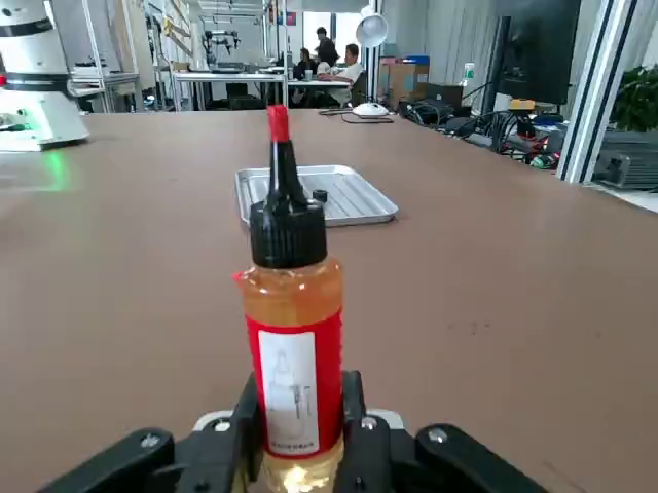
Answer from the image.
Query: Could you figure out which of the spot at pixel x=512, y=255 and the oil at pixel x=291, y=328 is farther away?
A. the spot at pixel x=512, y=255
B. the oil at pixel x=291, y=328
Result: A
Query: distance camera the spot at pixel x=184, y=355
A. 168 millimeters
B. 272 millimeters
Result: B
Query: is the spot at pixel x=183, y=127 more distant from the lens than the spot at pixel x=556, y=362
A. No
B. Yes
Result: B
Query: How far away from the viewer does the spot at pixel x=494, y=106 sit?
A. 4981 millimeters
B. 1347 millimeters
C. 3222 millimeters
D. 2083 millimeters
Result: B
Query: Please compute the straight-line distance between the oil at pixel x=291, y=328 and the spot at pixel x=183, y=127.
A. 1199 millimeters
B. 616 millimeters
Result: A
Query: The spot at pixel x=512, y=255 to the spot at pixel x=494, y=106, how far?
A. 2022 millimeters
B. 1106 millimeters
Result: B
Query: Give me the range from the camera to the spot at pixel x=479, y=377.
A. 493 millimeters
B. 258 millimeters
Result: B
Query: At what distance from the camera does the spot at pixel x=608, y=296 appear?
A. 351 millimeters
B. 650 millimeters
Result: A
